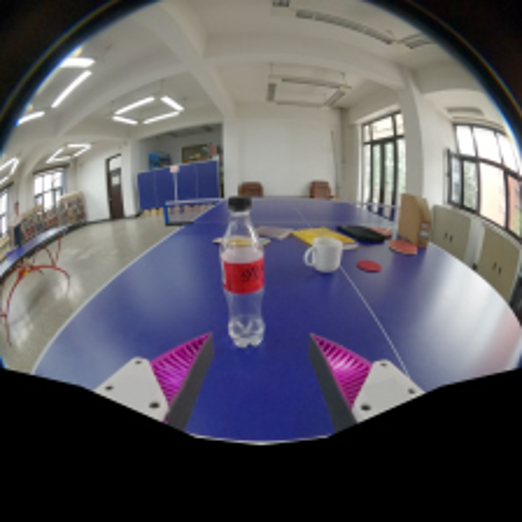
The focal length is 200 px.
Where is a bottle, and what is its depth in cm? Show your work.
Location: (241, 252)
Endpoints: (223, 271), (262, 270)
Apparent span = sqrt((262 - 223)**2 + (271 - 270)**2) = 39 px
True span ~ 5.5 cm
Depth = focal length * true span / apparent span = 200 * 5.5 / 39 = 28.2 cm
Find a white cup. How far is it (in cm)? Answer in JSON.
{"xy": [325, 252], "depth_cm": 55.6}
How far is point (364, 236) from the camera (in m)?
0.886
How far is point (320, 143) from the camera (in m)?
5.687
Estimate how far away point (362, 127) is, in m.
4.658
